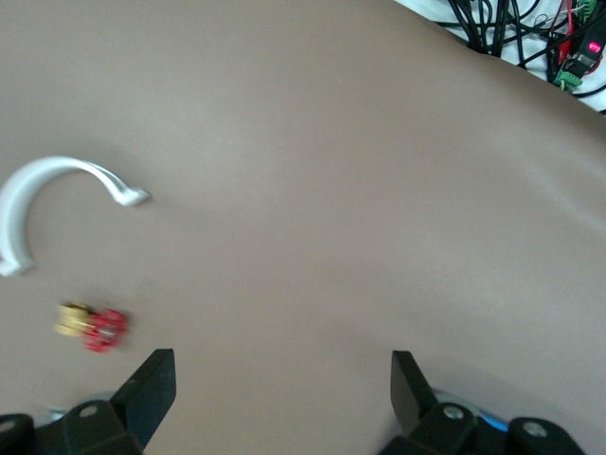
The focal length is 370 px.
### Is the red handwheel less than 70 centimetres from the gripper's fingertips?
[A] Yes
[B] No
[A] Yes

### left shift needed to align gripper with the white curved bracket?
[A] Yes
[B] No
[A] Yes

### how far forward must the claw go to be level with the white curved bracket
[A] 28.5 centimetres
[B] 60.1 centimetres
[A] 28.5 centimetres

### For the hand to aim right at the white curved bracket, up or down according to its camera?
[A] down
[B] up
[B] up

